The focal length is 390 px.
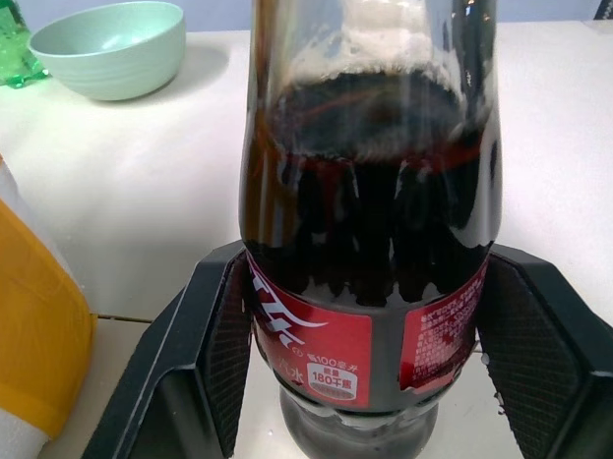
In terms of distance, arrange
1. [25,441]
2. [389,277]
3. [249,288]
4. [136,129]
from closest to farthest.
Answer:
[389,277] < [249,288] < [25,441] < [136,129]

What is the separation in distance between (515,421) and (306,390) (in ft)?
0.130

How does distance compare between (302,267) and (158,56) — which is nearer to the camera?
(302,267)

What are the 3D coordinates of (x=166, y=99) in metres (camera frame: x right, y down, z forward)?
(-0.130, -0.121, 0.356)

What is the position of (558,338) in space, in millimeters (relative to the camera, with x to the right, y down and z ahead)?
(40, 17, 61)

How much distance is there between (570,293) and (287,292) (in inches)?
1.90

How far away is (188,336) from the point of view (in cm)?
6.1

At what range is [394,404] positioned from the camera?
74 mm

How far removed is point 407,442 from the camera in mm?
98

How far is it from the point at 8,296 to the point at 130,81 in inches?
11.24

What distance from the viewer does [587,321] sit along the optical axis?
0.061 meters

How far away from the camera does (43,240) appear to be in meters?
0.141

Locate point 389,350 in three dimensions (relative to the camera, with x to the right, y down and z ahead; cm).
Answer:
(1.4, 2.1, 6.7)

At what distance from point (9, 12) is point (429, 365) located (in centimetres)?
51.5

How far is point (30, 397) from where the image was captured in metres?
0.122

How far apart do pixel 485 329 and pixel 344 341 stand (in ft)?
0.117

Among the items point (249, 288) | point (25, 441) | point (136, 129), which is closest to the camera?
point (249, 288)

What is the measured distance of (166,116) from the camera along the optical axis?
334 mm

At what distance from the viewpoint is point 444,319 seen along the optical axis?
67 millimetres

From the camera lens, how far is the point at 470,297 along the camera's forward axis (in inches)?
2.74

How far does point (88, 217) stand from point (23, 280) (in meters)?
0.134

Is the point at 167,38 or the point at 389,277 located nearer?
the point at 389,277

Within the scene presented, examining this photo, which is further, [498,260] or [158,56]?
[158,56]
